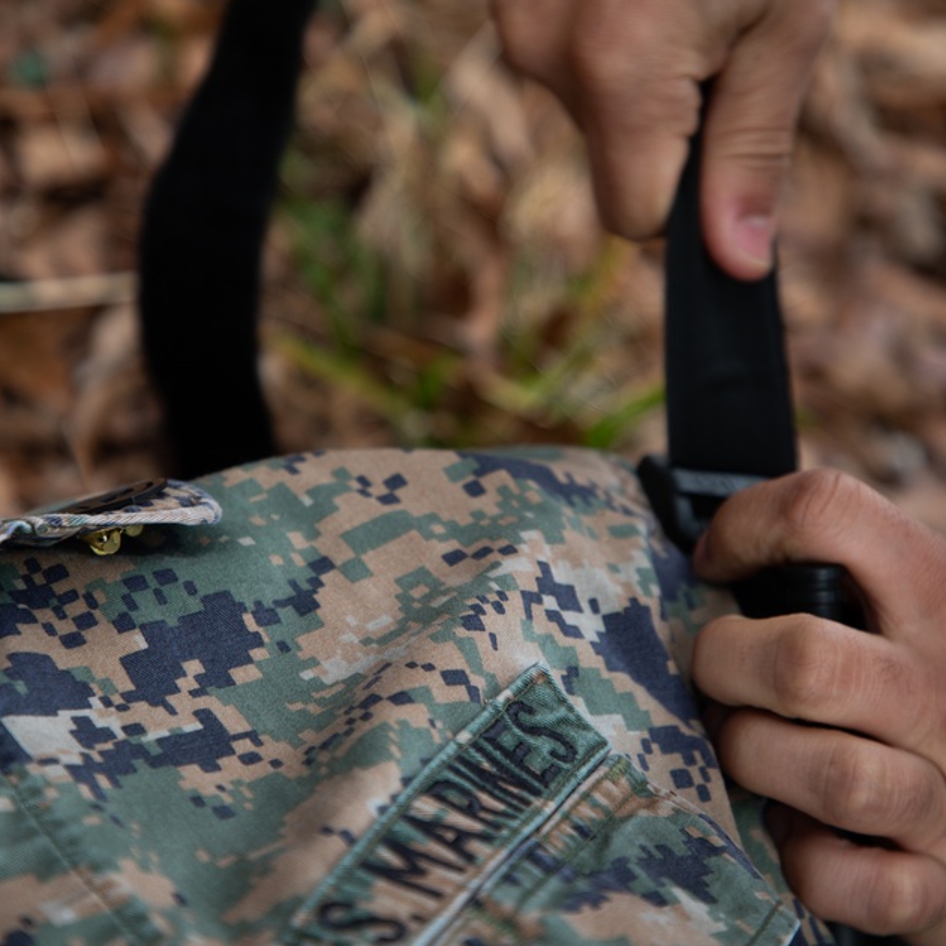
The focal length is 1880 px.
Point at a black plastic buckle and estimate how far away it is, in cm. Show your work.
Position in the image: (763, 586)
Endpoints: (637, 467), (862, 628)
Apparent size = √((862 - 637)² + (628 - 467)²) = 277 px
Physical size ≈ 5.3 cm
Depth = focal length × physical size / apparent size = 1880 × 5.3 / 277 = 36.0 cm
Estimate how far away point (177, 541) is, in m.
0.324
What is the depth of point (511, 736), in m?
0.308
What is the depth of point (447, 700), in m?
0.307
